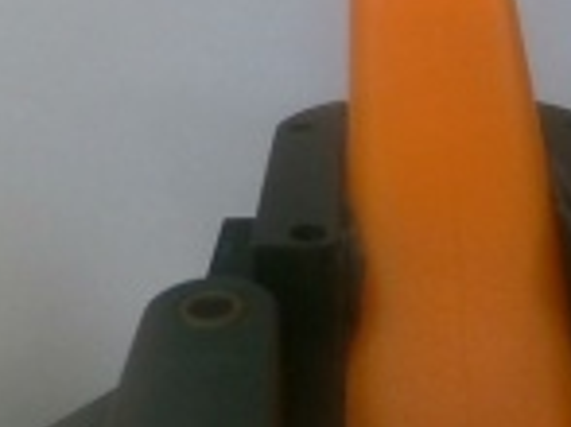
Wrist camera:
<question>distance camera point (444,71)
Give it in centimetres.</question>
<answer>It's about 10.5 centimeters away.</answer>
<question>Point (444,71) to point (106,153), how far in centimetres?</question>
<answer>It's about 13.2 centimeters.</answer>
<question>Please report the distance between the lens and point (126,227). Give it in centimetres.</question>
<answer>20.5 centimeters from the camera.</answer>
<question>Estimate, in the real 3D scene, the distance from point (126,227) to point (297,83). Give it in centimetres.</question>
<answer>roughly 6.1 centimeters</answer>
<question>Compute the depth of point (297,83) in camera coordinates. Give it in centimetres.</question>
<answer>Roughly 22.9 centimeters.</answer>
<question>Please determine how far apart point (91,118) and point (235,133) are. Give it in centimetres.</question>
<answer>It comes to 4.0 centimeters.</answer>
